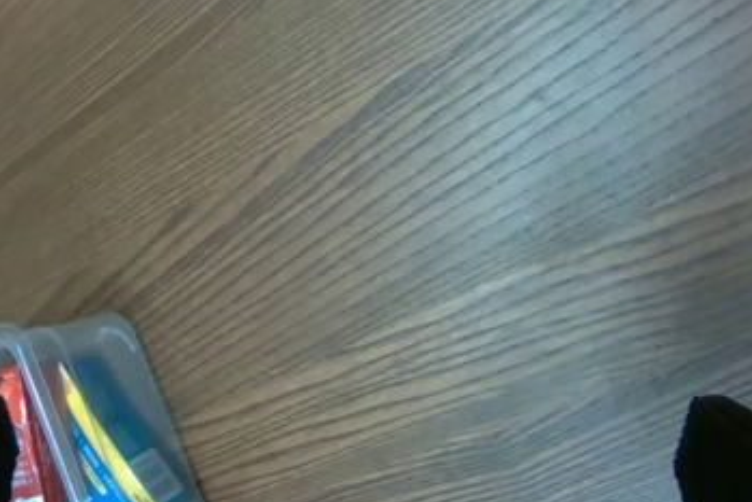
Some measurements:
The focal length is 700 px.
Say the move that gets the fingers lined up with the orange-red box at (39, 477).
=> left by 180 mm, then down by 265 mm
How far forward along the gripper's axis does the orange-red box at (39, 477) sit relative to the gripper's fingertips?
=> 232 mm
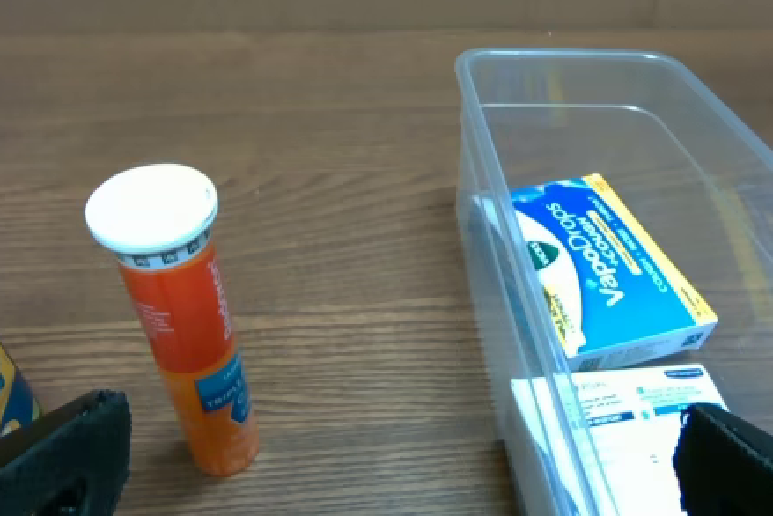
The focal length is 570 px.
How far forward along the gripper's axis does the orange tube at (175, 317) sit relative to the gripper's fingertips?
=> 67 mm
